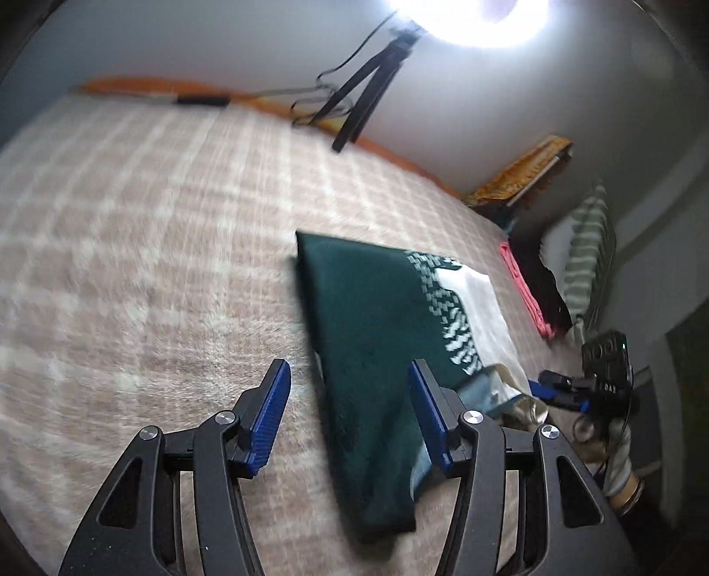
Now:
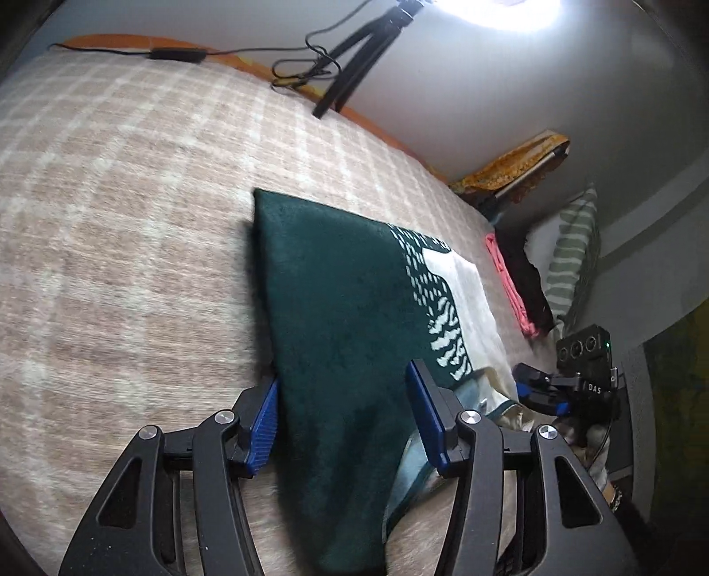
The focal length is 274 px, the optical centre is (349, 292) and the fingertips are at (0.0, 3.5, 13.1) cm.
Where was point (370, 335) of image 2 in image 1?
[392, 342]
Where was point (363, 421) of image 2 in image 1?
[387, 412]
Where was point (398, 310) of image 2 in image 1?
[415, 321]
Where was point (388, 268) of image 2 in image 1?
[406, 287]
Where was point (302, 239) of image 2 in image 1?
[335, 271]
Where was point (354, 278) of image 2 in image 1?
[377, 299]
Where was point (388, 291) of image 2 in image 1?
[407, 306]
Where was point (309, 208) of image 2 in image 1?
[340, 244]
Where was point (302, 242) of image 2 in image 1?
[335, 273]
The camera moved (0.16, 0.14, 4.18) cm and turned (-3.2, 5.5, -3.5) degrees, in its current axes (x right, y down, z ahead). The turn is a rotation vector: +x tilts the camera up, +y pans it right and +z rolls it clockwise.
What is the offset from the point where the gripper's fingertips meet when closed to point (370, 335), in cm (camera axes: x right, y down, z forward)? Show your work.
Same point in image 1: (392, 342)
Lens distortion: small
Corrected for the turn = (392, 342) rotated by (3.2, -5.5, 3.5) degrees = (363, 328)
Shift in x = 363 - 370 = -7 px, too small to triangulate
Estimated depth ≈ 13.4 cm
Right of the camera = (x - centre x) × depth / focal length = (370 - 349) × 13.4 / 274 = 1.0 cm
Down from the camera = (y - centre y) × depth / focal length = (335 - 292) × 13.4 / 274 = 2.1 cm
From the fingertips = (right, down, depth) - fingertips = (1.0, 2.1, 13.4) - (0.0, 3.5, 13.1) = (1.0, -1.4, 0.3) cm
Between the fingers? maybe
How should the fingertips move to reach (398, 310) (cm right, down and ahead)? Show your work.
Same point in image 1: (415, 321)
Lens distortion: too large to triangulate
Estimated depth ≈ 14.8 cm
Right of the camera = (x - centre x) × depth / focal length = (398 - 349) × 14.8 / 274 = 2.6 cm
Down from the camera = (y - centre y) × depth / focal length = (310 - 292) × 14.8 / 274 = 1.0 cm
From the fingertips = (right, down, depth) - fingertips = (2.6, 1.0, 14.8) - (0.0, 3.5, 13.1) = (2.6, -2.5, 1.7) cm
Between the fingers? no
